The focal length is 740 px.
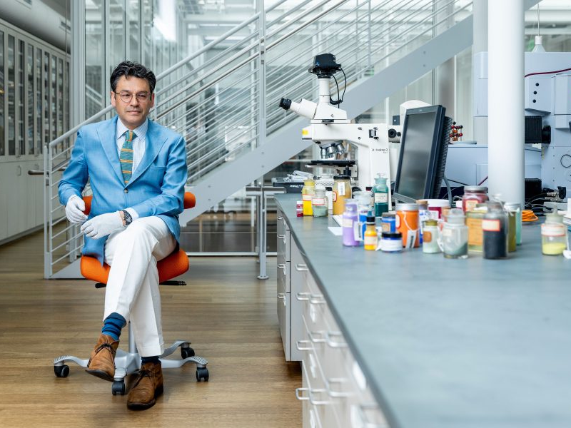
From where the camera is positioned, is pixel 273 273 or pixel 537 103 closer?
pixel 537 103

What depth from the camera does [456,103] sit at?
720 centimetres

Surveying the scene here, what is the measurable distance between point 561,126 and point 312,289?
1704 millimetres

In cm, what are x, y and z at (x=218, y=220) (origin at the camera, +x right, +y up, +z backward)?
(-62, -6, -680)

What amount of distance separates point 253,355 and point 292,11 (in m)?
2.93

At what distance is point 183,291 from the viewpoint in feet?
16.5

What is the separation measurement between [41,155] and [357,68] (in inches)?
174

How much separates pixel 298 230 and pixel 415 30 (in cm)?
520

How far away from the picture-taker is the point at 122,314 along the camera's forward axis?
103 inches

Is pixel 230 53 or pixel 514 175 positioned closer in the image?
pixel 514 175

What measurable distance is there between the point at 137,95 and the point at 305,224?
0.93 m

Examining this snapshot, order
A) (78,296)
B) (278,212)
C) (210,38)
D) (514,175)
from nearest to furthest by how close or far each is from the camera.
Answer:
1. (514,175)
2. (278,212)
3. (78,296)
4. (210,38)

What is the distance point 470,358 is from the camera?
0.96m

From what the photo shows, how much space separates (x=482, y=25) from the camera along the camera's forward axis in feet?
17.1

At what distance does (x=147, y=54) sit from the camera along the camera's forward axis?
6814 millimetres

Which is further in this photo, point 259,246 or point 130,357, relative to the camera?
point 259,246

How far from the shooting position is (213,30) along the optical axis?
6624 millimetres

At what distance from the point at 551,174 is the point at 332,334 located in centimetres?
207

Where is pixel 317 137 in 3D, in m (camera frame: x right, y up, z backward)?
(0.14, 0.33, -3.20)

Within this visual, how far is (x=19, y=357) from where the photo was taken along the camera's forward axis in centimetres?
342

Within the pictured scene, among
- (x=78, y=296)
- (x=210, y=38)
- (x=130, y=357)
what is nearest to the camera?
(x=130, y=357)

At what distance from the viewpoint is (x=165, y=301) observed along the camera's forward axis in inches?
185

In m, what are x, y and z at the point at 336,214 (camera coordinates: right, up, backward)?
(0.20, 0.00, -2.87)
